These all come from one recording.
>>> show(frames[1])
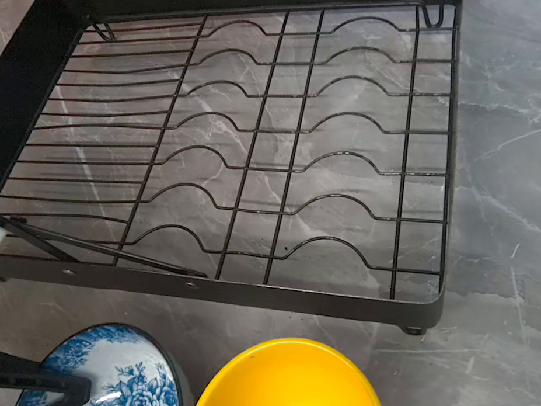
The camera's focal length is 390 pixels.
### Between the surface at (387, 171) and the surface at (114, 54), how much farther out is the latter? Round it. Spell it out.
eighteen centimetres

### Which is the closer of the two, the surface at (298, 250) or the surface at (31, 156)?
the surface at (298, 250)

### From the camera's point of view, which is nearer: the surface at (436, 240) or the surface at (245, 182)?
the surface at (436, 240)

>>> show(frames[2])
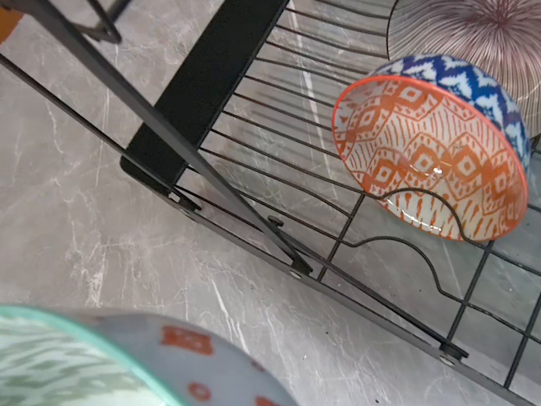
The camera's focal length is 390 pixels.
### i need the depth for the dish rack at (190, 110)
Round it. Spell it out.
thirty-five centimetres

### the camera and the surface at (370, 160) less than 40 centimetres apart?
yes

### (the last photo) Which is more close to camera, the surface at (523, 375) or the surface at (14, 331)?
the surface at (14, 331)

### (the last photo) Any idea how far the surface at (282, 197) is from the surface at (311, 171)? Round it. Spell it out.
three centimetres

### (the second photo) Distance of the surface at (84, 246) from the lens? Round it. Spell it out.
thirty-nine centimetres

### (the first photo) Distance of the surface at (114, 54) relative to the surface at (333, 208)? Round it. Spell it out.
thirty-one centimetres

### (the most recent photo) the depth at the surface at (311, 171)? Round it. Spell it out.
thirty-two centimetres

